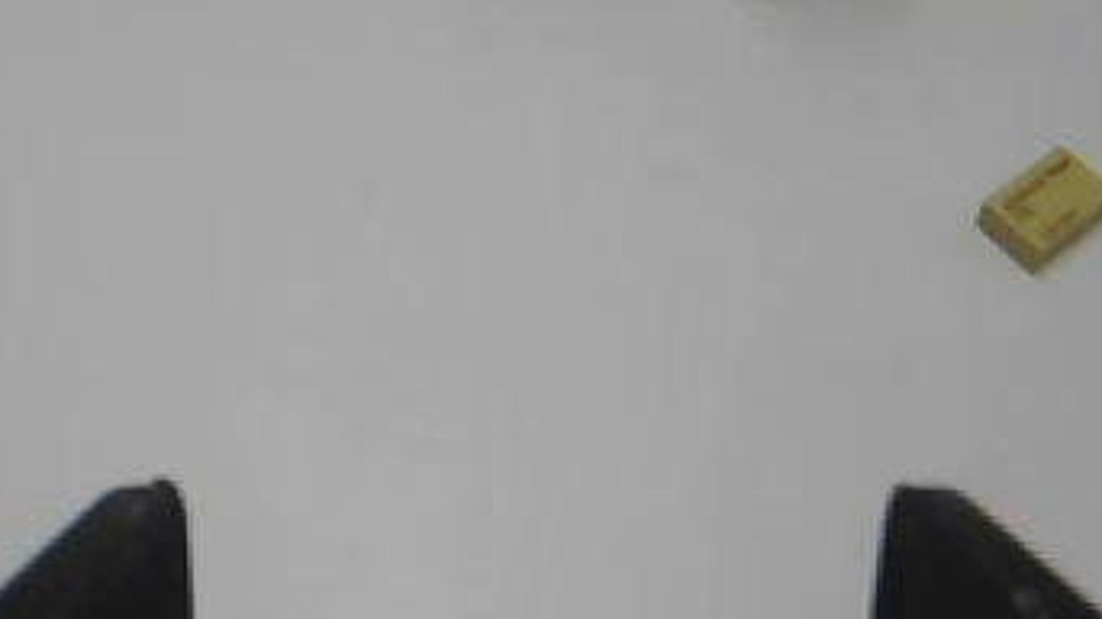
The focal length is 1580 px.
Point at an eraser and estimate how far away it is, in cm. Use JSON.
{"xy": [1048, 207], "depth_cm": 43.5}
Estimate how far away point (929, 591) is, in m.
0.104
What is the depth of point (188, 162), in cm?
45.6
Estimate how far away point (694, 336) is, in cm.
42.3
